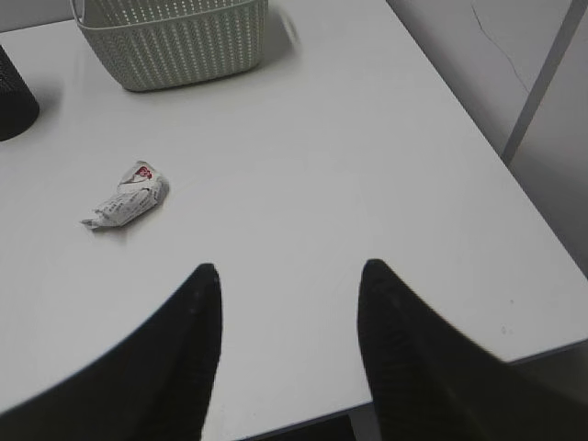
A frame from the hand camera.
Suppose I mirror this picture across its vertical axis. Would the waste paper at <124, 197> then appear on the left or right?
[A] right [B] left
A
Which side of the basket at <175, 41> would you tap to send it away from the middle of the picture, right or left?
[A] right [B] left
A
Which thirds line could the waste paper at <124, 197> reach without crossing the centre of the frame: right or left?
[A] right [B] left
B
Which of the image's two halves, left or right, should you print if you want the basket at <175, 41> in the print?
[A] right [B] left
B
